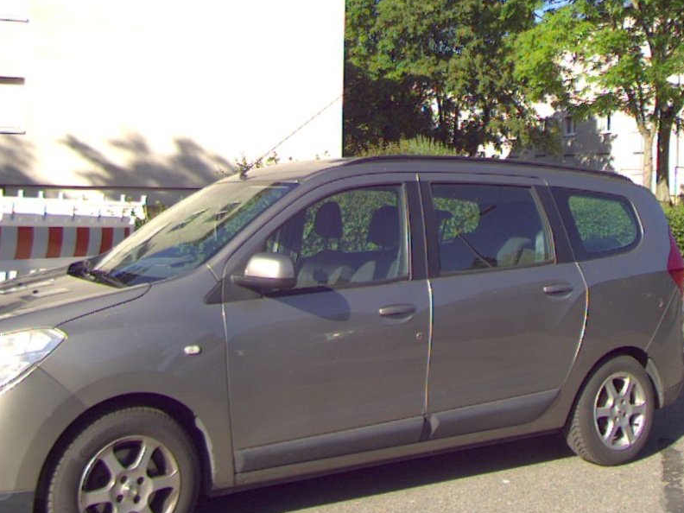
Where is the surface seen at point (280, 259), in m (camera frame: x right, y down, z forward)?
(-0.27, 0.01, 3.63)

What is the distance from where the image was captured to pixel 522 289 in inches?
180

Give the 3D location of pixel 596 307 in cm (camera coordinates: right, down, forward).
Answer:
(140, 26, 479)

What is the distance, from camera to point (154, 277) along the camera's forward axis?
11.7 feet

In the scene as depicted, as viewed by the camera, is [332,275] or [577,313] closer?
[332,275]

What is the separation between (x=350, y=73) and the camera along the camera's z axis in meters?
48.3

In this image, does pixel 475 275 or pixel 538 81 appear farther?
pixel 538 81

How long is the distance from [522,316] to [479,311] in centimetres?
30

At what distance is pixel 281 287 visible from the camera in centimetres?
376

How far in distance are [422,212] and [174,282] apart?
129cm

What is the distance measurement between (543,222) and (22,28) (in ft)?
63.4

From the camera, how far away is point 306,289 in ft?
12.8

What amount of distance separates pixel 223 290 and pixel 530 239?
6.28 ft

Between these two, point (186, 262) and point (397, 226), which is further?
point (397, 226)

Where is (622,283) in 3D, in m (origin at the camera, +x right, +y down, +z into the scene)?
(1.60, 0.14, 4.93)

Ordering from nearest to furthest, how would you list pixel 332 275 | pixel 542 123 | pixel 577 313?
pixel 332 275, pixel 577 313, pixel 542 123

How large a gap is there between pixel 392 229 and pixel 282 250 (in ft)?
2.25

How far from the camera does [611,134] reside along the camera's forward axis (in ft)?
194

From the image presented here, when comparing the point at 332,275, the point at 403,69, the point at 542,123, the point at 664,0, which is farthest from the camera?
the point at 542,123

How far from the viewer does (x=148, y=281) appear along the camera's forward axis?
11.7ft

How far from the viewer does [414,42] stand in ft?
157

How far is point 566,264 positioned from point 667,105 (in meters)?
30.8

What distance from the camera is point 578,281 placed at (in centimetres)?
477
